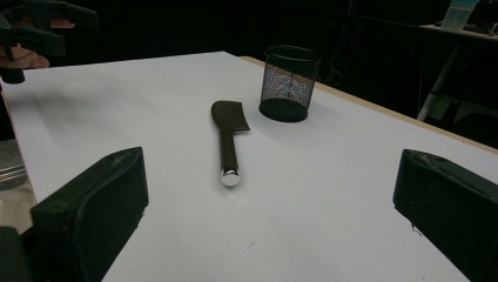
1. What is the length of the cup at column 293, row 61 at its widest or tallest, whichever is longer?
12.2 cm
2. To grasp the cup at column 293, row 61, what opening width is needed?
7.7 cm
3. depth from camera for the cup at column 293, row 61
35.0 cm
